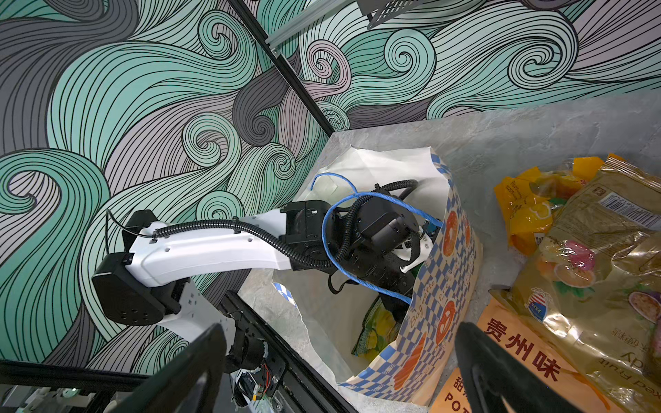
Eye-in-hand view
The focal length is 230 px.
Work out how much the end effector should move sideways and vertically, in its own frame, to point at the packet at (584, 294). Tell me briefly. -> Go 30.3 cm to the right and 13.5 cm down.
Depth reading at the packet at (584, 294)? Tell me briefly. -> About 28.5 cm from the camera.
